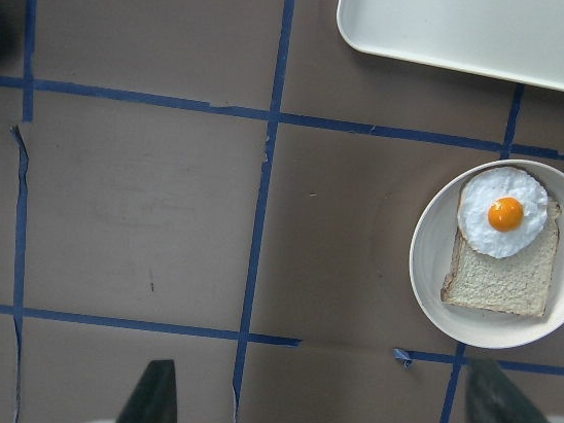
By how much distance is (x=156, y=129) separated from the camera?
18.65 inches

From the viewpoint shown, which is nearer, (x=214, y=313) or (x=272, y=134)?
(x=272, y=134)

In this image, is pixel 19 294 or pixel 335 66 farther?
pixel 19 294

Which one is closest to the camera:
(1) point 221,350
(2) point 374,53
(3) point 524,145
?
(2) point 374,53

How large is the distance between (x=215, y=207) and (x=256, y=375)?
0.195m

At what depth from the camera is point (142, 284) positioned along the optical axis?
0.508m

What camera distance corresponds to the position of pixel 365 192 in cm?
49.3

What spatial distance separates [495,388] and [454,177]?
1.288 ft

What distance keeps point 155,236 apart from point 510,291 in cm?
37.5

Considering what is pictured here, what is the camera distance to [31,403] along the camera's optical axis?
0.534 metres

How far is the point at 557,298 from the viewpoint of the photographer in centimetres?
50.8

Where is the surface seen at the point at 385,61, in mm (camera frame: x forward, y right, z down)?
(466, 102, -148)

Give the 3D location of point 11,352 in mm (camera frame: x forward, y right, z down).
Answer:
(520, -294, 153)

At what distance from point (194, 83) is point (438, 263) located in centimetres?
31.3

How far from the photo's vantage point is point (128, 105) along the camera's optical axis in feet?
1.535

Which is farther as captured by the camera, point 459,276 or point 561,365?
point 561,365

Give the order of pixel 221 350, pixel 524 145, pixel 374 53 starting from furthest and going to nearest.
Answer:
pixel 221 350 → pixel 524 145 → pixel 374 53

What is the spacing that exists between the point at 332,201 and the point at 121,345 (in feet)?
0.909

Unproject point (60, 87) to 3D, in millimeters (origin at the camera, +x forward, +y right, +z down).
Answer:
(462, -217, -121)

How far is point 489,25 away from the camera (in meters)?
0.460

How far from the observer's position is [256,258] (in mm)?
506

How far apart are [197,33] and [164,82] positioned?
5.7cm

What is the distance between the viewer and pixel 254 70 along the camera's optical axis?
1.523ft
